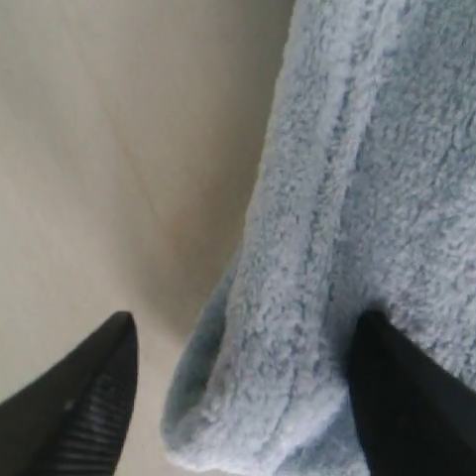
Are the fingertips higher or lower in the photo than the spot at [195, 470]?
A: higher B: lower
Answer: A
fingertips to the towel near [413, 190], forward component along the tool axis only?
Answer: 0.006 meters
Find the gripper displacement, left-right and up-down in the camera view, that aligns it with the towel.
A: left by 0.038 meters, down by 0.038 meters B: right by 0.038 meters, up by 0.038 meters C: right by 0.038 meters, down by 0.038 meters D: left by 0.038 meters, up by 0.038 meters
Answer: B
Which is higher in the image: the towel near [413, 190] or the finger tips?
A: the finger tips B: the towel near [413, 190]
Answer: B
